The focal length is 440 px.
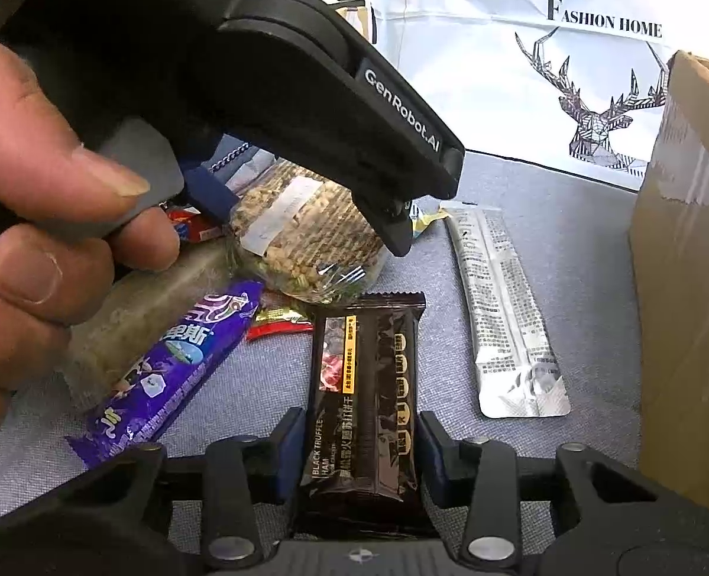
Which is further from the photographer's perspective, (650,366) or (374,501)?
(650,366)

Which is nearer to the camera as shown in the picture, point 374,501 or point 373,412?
point 374,501

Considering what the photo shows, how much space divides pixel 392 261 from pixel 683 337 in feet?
0.527

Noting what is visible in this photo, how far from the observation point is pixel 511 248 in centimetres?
25.0

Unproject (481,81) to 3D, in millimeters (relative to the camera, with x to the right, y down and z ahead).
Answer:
(134, -223, 425)

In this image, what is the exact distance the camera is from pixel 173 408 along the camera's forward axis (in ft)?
0.547

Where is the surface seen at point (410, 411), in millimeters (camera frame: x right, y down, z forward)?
(17, 38, 130)

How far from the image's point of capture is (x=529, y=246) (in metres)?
0.256

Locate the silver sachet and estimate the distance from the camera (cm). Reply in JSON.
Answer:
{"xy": [502, 316], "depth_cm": 20.2}

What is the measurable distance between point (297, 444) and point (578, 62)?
0.467 metres

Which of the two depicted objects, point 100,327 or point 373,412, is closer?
point 373,412

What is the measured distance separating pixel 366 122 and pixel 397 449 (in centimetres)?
9.2

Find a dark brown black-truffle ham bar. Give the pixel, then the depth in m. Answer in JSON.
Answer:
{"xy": [366, 393], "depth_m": 0.137}

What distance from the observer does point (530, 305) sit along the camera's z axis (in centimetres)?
20.7

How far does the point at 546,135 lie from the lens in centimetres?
38.3

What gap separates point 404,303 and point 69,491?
132 mm

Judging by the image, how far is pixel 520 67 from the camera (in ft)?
1.338

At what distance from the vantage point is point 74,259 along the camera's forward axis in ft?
0.275

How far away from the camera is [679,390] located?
0.131 metres

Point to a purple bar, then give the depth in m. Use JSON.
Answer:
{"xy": [171, 375], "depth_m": 0.169}
